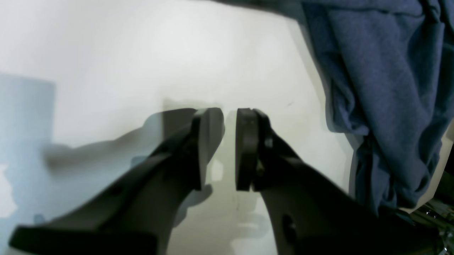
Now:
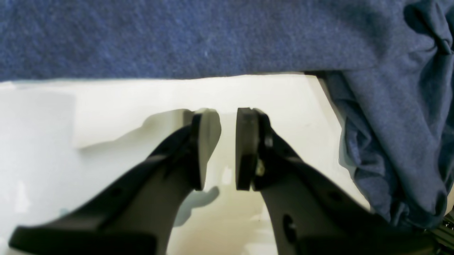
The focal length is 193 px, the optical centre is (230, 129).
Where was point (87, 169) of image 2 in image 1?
[14, 155]
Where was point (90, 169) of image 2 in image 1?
[18, 155]
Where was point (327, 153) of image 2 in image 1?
[307, 139]
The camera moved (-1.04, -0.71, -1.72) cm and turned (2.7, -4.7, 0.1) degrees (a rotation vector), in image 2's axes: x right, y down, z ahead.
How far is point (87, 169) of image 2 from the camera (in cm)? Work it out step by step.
Match in image 1: (14, 155)
Lens distortion: too large to triangulate
Depth ≈ 11.6 cm
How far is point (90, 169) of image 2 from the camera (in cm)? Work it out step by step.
Match in image 1: (18, 155)
Lens distortion: too large to triangulate
Depth ≈ 11.7 cm
